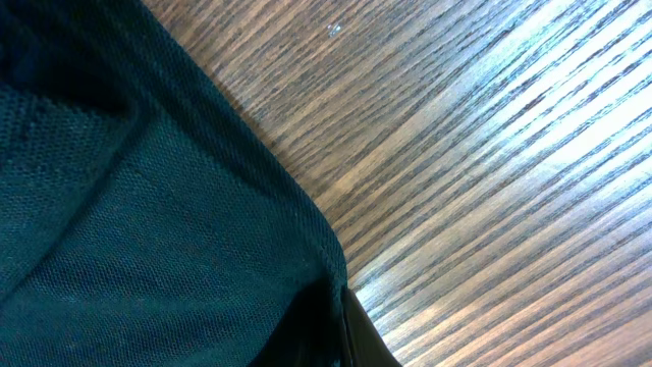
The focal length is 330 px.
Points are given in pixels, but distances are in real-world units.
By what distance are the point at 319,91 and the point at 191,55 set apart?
1.15 inches

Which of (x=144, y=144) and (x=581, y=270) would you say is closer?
(x=144, y=144)

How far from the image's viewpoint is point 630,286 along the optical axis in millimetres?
105

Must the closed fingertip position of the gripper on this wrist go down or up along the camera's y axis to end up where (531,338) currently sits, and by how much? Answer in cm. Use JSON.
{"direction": "down", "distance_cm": 1.9}

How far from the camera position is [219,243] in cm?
9.0

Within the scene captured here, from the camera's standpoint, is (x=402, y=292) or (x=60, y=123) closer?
(x=60, y=123)

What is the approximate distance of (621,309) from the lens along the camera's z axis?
4.27 inches

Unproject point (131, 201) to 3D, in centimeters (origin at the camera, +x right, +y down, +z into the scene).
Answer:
(-4.9, 0.5, 8.4)

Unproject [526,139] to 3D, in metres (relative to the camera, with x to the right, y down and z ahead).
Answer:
(0.052, -0.011, 0.083)

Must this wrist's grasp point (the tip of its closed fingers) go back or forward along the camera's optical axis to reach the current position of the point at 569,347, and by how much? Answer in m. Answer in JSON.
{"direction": "forward", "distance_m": 0.019}

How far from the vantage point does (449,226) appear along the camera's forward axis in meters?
0.09

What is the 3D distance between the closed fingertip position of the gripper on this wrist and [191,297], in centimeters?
3.9

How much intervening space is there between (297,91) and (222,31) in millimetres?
20

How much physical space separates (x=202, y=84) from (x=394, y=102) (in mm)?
44

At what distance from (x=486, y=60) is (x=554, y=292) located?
7.8 centimetres

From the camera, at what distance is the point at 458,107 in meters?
0.08

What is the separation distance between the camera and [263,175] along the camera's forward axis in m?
0.08

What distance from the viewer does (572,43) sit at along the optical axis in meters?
0.07

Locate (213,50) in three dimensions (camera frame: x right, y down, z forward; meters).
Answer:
(-0.024, -0.029, 0.072)

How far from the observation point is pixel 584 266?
0.10 m

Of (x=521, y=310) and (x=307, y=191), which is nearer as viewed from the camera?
(x=307, y=191)

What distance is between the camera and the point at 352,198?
3.43 inches

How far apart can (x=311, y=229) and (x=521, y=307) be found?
0.243ft

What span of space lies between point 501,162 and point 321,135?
1.87 inches

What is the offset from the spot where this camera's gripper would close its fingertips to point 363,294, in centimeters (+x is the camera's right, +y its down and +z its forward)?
(1.2, -0.1, 0.5)
